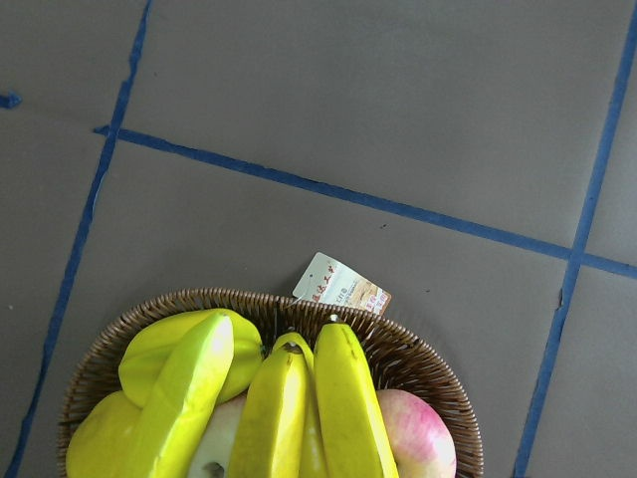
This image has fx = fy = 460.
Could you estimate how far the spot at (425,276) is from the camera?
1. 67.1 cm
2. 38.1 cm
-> 2
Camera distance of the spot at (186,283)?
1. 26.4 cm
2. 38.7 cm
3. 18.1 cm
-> 2
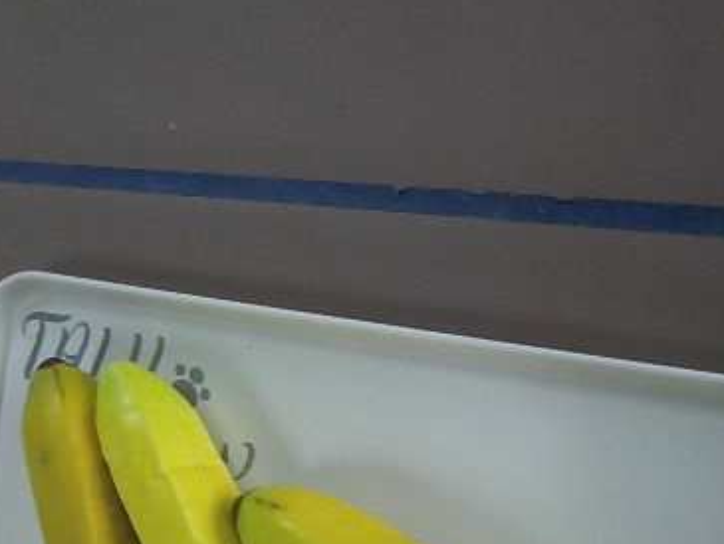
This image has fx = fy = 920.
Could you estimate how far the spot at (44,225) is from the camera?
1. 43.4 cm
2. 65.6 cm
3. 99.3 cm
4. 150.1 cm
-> 1
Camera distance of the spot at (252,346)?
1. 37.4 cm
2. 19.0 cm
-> 1
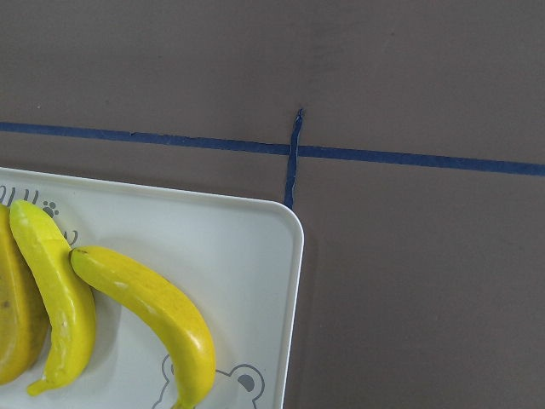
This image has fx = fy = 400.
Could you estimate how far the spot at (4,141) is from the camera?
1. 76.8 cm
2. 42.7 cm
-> 2
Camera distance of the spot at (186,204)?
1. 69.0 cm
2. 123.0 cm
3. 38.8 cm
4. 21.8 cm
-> 3
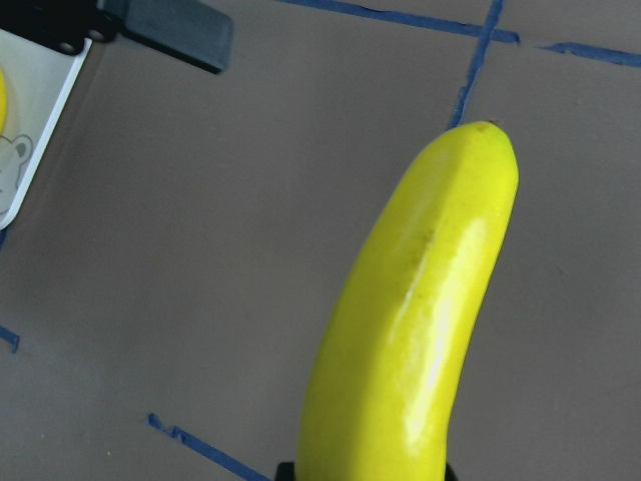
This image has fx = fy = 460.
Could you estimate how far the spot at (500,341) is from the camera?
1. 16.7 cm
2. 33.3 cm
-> 2
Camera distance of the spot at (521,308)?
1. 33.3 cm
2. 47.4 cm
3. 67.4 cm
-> 1
